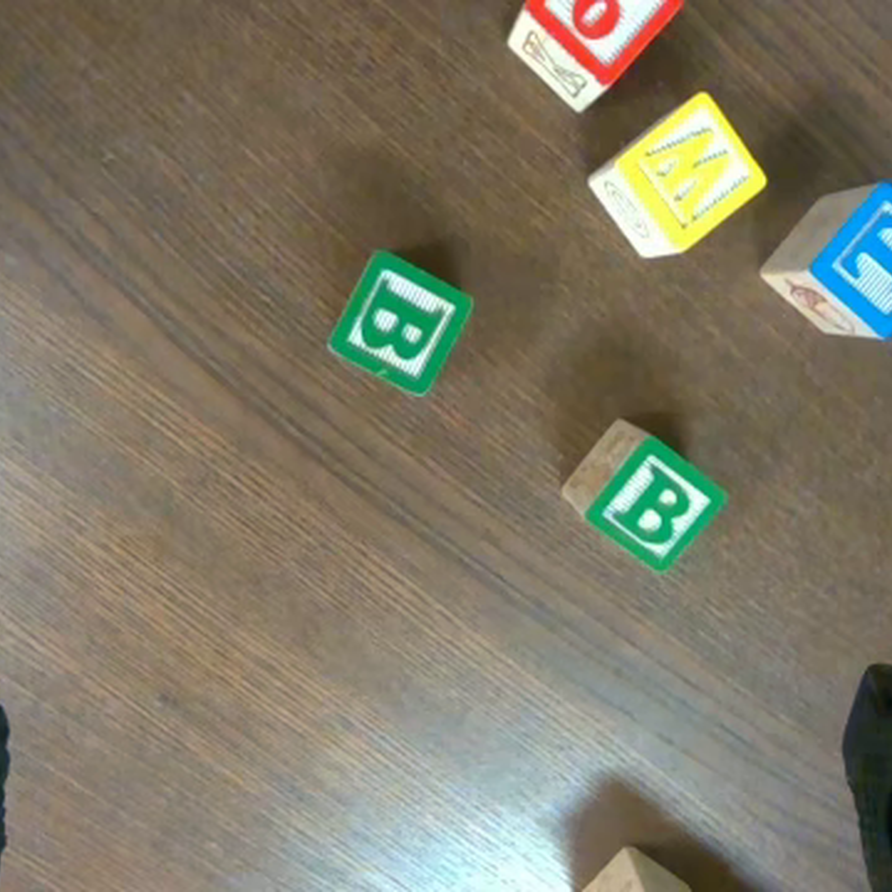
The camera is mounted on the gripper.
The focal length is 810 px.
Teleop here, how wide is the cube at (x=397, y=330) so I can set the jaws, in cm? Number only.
2.9

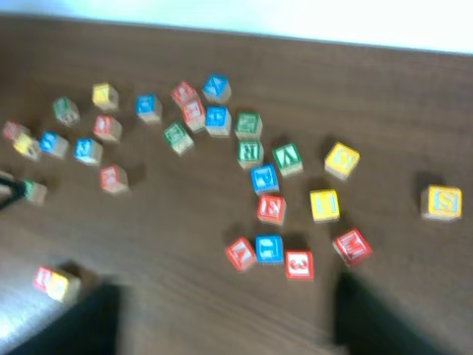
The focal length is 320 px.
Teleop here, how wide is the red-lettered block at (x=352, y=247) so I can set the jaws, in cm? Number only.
3.3

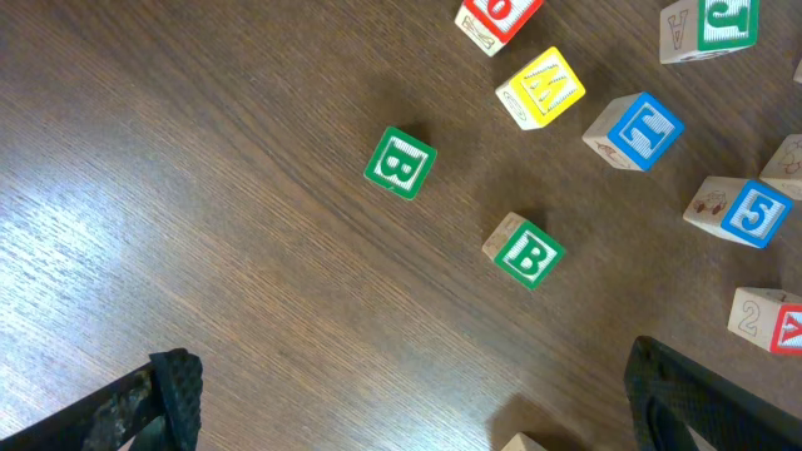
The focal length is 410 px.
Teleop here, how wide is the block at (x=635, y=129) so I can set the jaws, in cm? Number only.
4.0

